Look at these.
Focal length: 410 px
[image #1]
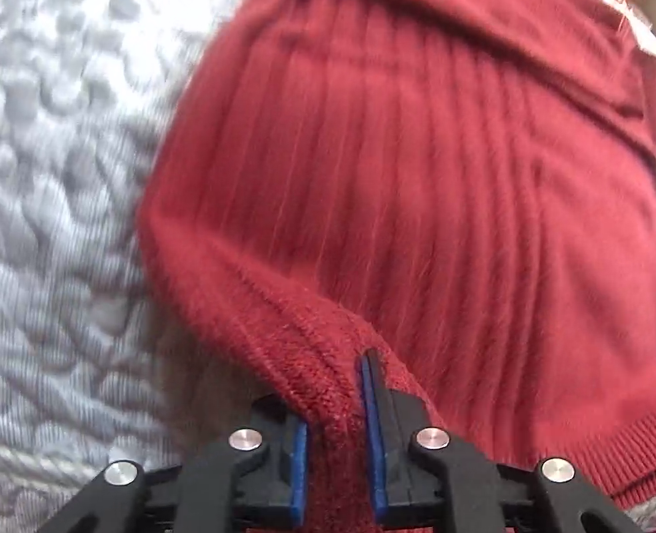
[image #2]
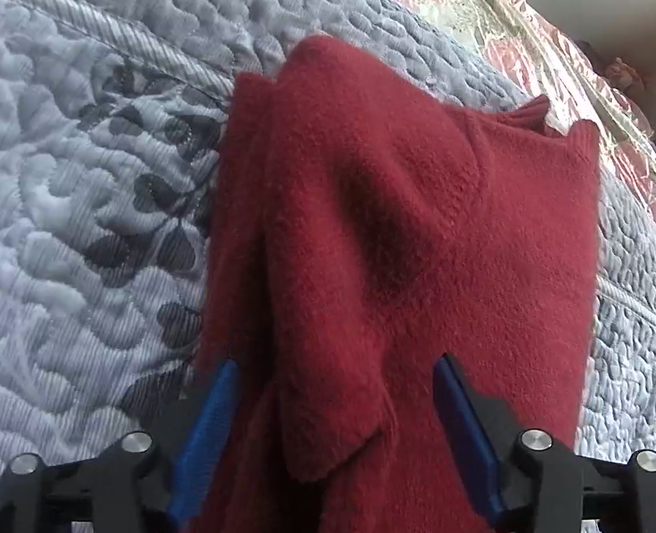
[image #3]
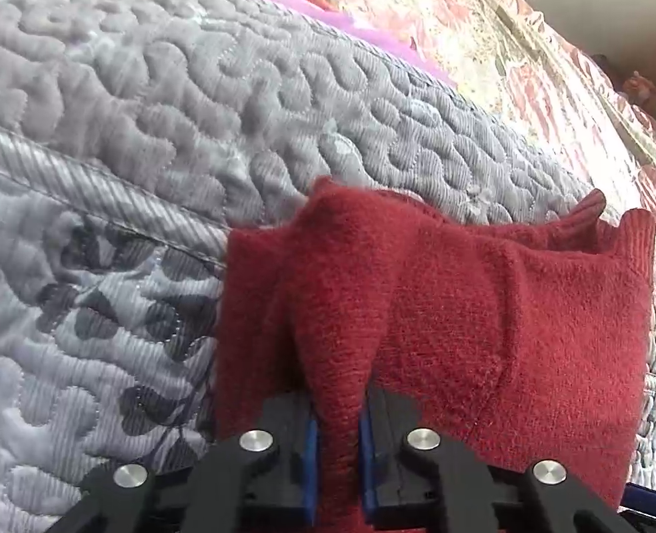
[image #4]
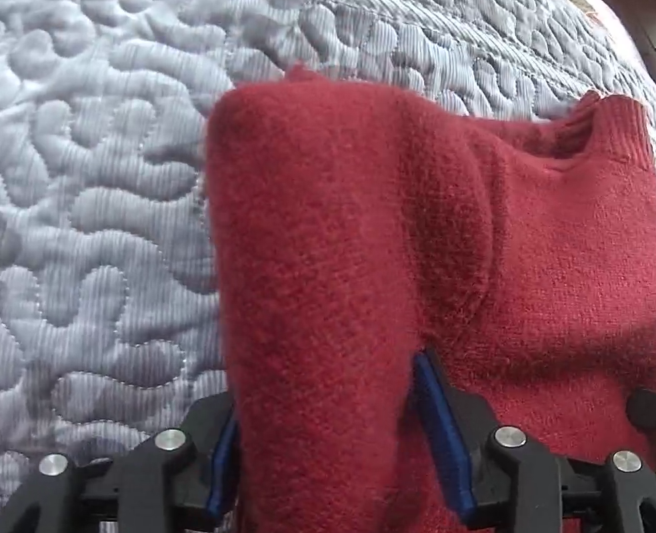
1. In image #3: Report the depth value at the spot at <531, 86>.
about 75.2 cm
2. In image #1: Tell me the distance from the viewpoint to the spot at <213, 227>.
about 18.5 cm
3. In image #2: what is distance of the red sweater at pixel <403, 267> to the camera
about 15.6 cm
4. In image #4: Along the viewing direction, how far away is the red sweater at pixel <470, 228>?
about 12.4 cm
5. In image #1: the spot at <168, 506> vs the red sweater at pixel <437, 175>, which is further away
the red sweater at pixel <437, 175>
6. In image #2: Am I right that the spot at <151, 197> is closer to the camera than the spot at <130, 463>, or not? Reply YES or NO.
NO
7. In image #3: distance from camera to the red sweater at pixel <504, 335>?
about 13.7 cm
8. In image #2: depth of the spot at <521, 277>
about 18.3 cm
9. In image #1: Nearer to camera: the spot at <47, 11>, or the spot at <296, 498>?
the spot at <296, 498>
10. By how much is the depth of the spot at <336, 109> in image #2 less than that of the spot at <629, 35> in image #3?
104.0 cm
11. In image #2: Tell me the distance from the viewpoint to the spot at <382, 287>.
about 15.4 cm
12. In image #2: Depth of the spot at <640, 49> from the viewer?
about 131.0 cm
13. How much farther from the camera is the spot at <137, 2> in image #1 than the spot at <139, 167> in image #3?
3.3 cm
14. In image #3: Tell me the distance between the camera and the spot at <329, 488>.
about 9.3 cm
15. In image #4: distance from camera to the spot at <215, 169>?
about 9.7 cm
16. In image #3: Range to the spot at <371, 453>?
about 7.9 cm
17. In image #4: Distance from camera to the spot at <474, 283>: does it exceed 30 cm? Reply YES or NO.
NO
